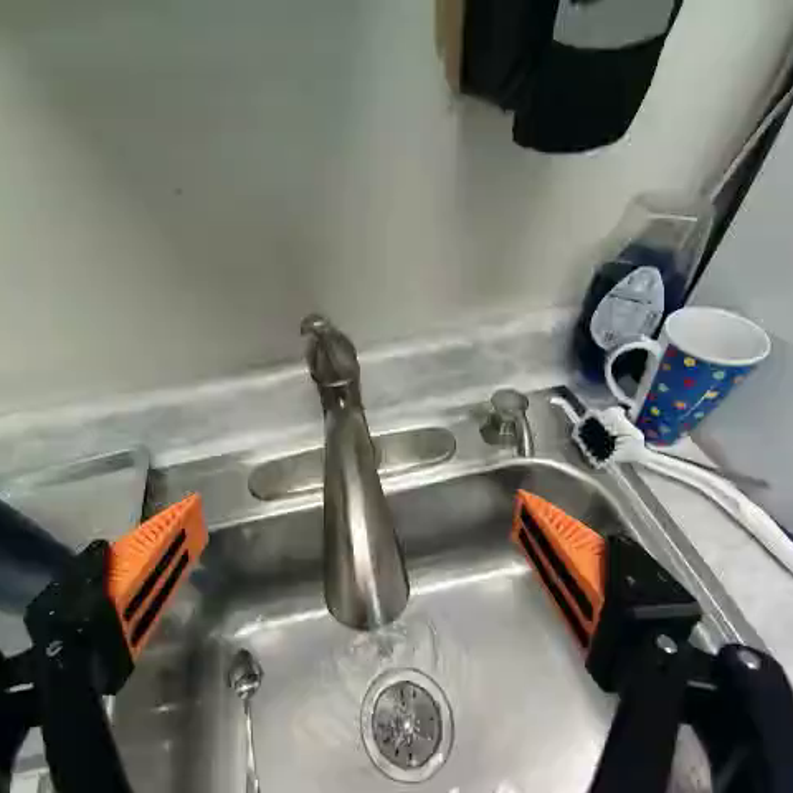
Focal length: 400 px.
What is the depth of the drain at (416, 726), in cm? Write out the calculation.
Actual span ≈ 11.1 cm
Endpoints: (362, 726), (451, 726)
Span in pixels = 451 - 362 = 89 px
Distance from the camera = focal length · actual span / span in pixels = 400 · 11.1 / 89 = 49.9 cm
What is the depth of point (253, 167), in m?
0.34
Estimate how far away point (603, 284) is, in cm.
44.2
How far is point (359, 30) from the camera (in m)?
0.29
